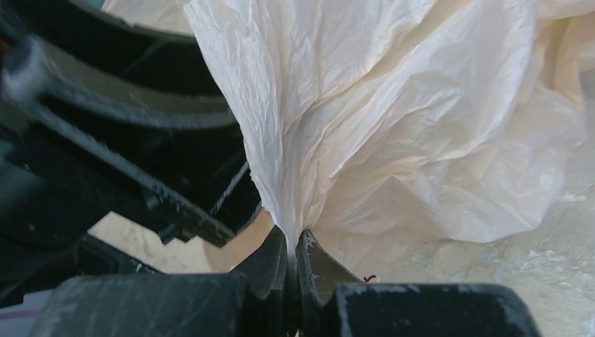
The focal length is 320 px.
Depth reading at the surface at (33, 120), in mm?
89 millimetres.
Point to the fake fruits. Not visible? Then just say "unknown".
unknown
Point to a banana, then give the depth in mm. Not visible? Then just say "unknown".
unknown
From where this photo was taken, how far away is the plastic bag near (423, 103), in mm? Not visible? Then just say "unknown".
The plastic bag near (423, 103) sits about 169 millimetres away.
